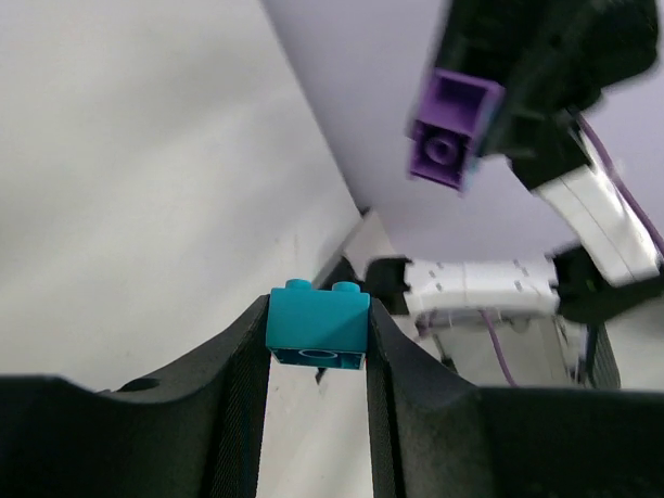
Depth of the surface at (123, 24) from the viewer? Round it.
about 46 cm

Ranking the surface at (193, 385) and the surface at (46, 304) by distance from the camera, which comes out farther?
the surface at (46, 304)

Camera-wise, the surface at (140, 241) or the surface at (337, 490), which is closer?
the surface at (140, 241)

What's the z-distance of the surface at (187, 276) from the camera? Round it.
about 47 cm

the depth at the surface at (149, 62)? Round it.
about 49 cm

